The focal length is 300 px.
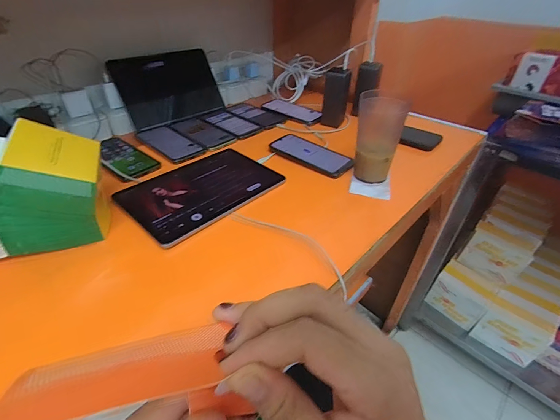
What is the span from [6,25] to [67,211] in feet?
1.504

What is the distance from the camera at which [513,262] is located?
3.251ft

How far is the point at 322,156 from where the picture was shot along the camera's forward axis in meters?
0.601

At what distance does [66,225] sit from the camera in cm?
38.5

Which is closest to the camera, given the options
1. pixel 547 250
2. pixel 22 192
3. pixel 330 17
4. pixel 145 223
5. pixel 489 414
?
pixel 22 192

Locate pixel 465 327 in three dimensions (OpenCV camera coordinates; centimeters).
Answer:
(65.5, 41.6, 104.8)

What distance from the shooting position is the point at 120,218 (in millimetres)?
439

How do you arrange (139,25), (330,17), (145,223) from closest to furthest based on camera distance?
(145,223) → (139,25) → (330,17)

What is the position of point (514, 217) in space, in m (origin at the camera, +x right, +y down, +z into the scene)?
(0.891, 0.028, 1.129)

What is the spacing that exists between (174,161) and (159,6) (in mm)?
425

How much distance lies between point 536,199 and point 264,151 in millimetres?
1132

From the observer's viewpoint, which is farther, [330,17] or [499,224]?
[499,224]

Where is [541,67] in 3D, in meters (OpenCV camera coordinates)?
(0.632, -0.345, 0.718)

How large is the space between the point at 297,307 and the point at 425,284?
1103 mm

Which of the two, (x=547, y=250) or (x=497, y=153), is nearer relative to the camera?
(x=497, y=153)

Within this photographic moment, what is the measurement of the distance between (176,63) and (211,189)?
417 mm

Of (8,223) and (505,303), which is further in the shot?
(505,303)

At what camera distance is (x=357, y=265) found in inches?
15.91

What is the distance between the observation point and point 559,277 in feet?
3.488

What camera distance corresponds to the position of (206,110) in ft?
2.579

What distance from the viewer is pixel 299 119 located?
75.1 cm

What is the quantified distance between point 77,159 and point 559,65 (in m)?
0.998

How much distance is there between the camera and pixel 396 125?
1.589ft
